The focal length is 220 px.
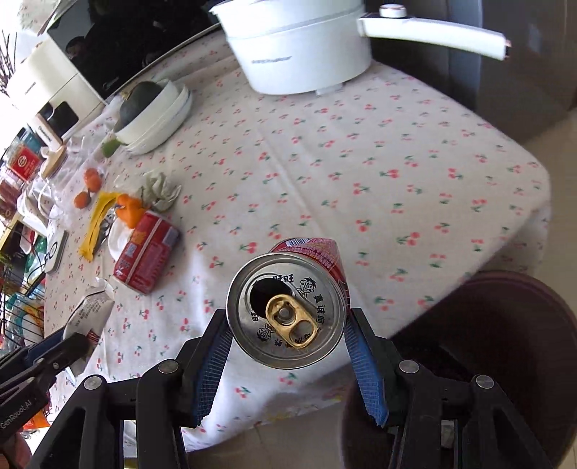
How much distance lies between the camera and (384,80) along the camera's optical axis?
1.052 feet

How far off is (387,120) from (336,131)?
67 mm

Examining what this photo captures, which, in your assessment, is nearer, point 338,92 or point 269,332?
point 269,332

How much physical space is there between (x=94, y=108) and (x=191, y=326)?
64.3cm

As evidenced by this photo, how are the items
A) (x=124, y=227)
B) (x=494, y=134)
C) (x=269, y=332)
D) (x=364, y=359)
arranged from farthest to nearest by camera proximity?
1. (x=124, y=227)
2. (x=494, y=134)
3. (x=269, y=332)
4. (x=364, y=359)

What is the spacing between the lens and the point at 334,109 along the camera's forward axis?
313 millimetres

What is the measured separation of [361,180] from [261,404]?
22.2cm

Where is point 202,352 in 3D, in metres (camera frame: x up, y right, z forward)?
(-0.040, -0.031, 0.084)

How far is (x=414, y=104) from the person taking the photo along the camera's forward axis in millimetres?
276

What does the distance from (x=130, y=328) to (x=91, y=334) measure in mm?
116

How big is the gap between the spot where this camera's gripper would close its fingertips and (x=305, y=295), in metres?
0.029

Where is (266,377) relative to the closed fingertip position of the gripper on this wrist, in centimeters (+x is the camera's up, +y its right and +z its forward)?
(-6.6, -1.7, 4.6)

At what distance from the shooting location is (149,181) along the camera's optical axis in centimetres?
30.7

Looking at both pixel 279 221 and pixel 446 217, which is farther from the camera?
pixel 279 221

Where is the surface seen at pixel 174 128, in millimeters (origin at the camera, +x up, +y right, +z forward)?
(211, -210, 410)

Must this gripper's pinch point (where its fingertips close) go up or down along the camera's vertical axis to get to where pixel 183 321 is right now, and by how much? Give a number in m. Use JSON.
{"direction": "down", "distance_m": 0.044}

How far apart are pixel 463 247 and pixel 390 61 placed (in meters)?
0.527

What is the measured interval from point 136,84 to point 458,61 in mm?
650

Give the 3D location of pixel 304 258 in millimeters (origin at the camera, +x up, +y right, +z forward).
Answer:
(-7, 7, 107)

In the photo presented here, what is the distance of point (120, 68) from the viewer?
355mm

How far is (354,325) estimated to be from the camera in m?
0.102

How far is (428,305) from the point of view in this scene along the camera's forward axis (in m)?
0.166

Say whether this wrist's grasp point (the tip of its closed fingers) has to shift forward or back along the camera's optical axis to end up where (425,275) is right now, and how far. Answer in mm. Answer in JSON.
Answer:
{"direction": "forward", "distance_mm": 46}

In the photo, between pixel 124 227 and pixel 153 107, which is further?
pixel 153 107

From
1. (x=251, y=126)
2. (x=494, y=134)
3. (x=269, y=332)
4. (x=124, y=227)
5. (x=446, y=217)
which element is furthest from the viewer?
(x=251, y=126)

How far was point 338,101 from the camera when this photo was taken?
1.055ft

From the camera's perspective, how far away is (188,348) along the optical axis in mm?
86
